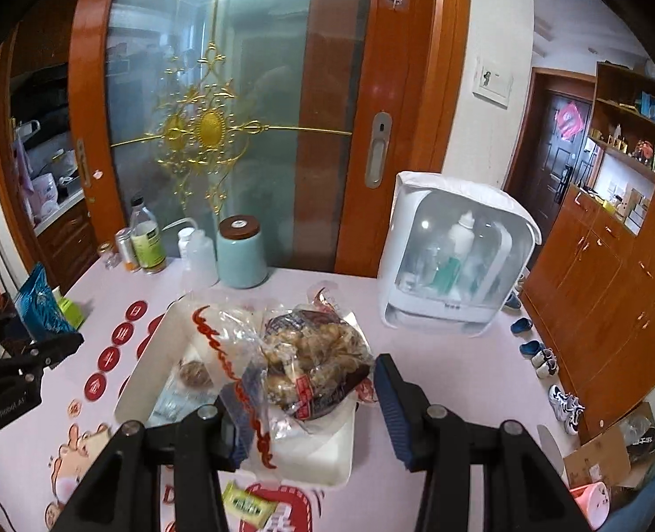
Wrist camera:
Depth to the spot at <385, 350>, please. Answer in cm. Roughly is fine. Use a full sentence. Relative to the camera, the spot at <385, 350> sits at a depth of 48 centimeters.
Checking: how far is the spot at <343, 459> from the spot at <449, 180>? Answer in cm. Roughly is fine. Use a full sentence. The distance from the spot at <343, 459> to the spot at <449, 180> is 43 centimeters.
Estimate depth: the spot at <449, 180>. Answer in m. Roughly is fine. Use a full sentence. The depth of the spot at <449, 180> is 0.38 meters.
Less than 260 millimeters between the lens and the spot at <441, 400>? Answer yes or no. No
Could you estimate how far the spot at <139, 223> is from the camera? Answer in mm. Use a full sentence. The depth of the spot at <139, 223> is 514 millimeters.
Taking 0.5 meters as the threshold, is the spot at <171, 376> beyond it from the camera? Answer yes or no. No
